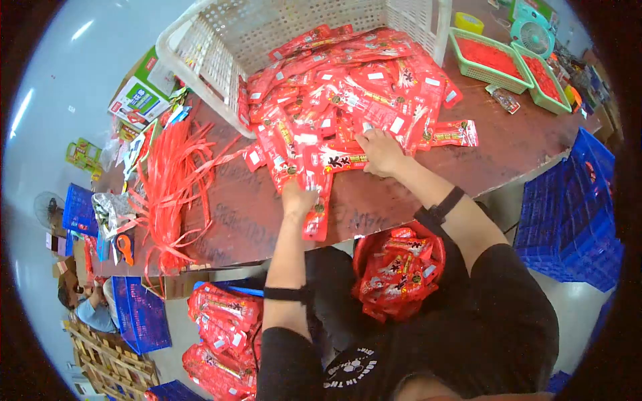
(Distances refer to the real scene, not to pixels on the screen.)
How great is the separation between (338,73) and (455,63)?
436mm

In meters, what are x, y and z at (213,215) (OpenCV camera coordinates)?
(-0.305, 0.068, 0.553)

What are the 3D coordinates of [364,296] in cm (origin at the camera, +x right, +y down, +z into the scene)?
(11.0, 23.6, 41.2)

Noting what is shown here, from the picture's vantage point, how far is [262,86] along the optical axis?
0.552 m

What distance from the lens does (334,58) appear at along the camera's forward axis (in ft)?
1.609

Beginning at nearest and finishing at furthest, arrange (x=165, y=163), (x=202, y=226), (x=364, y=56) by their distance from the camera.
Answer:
1. (x=364, y=56)
2. (x=202, y=226)
3. (x=165, y=163)

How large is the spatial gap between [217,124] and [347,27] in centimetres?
59.1

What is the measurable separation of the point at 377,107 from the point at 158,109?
124.6 centimetres

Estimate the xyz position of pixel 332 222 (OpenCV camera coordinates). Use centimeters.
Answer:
(3.7, 6.8, 46.0)

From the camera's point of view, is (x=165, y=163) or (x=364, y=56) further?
(x=165, y=163)

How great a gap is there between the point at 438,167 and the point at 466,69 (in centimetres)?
37.3

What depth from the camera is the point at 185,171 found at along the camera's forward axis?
641 mm

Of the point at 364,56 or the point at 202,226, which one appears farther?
the point at 202,226

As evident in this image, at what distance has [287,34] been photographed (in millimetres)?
541

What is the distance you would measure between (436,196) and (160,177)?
0.875 meters

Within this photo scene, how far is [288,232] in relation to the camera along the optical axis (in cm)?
34.9

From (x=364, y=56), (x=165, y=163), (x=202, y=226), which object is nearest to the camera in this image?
(x=364, y=56)

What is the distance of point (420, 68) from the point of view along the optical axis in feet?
1.465

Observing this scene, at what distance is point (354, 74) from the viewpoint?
491 millimetres

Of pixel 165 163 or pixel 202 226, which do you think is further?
pixel 165 163

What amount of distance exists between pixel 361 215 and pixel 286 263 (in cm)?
20.2

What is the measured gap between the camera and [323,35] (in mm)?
553

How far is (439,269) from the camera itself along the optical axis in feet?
1.371
